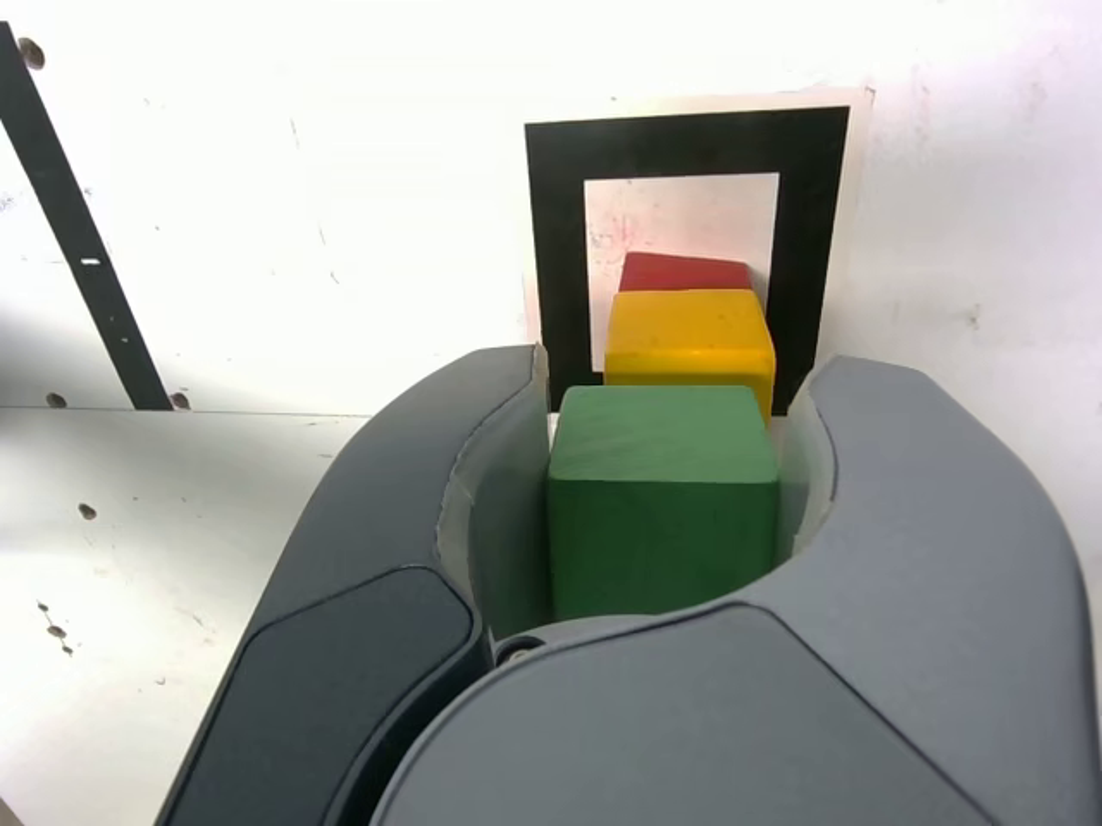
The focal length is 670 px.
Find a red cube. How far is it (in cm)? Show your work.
Position in the image: (684, 272)
Edge pixels: (622, 271), (751, 271)
Span in the image = 751 - 622 = 129 px
Actual span ≈ 4.3 cm
Depth = focal length · actual span / span in the image = 670 · 4.3 / 129 = 22.3 cm
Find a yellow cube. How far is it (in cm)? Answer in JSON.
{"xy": [687, 355], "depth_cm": 16.1}
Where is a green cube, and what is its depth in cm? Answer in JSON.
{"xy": [660, 496], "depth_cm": 11.0}
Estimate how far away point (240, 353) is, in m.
0.275
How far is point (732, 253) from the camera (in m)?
0.223
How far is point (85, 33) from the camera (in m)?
0.219
